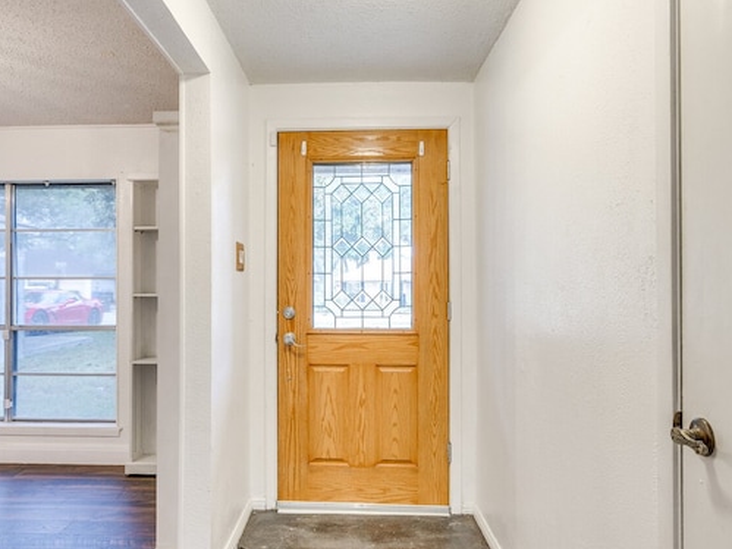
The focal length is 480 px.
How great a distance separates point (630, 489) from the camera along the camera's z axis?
1.17m

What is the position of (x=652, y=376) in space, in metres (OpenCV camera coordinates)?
(0.63, 0.23, 1.11)

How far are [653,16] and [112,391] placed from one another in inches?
151

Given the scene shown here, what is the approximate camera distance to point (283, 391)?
8.55ft

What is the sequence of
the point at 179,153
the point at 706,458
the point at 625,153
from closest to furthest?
the point at 706,458, the point at 625,153, the point at 179,153

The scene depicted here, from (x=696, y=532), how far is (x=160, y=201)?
2035 mm

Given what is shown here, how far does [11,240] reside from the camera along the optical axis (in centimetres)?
353

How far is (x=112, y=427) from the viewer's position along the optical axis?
3427 mm

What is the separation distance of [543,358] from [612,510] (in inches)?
20.9

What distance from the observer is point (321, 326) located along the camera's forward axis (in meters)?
2.64

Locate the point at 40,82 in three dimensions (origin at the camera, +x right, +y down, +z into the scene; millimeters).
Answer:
(-1914, -1124, 2731)

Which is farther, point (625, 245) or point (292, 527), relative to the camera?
point (292, 527)

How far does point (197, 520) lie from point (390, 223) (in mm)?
1670

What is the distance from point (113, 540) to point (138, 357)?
4.32ft

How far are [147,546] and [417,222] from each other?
215 centimetres

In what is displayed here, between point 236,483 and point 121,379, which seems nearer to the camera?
point 236,483

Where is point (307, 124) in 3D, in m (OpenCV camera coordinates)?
(-0.32, -0.81, 2.61)

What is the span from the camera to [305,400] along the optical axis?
8.58 ft

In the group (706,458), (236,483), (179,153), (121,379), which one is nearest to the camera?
(706,458)

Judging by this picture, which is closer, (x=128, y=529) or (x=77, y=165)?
(x=128, y=529)

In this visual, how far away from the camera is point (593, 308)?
4.45 feet

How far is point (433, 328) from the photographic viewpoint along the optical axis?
2.62 m

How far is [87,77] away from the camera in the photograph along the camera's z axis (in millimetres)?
2668
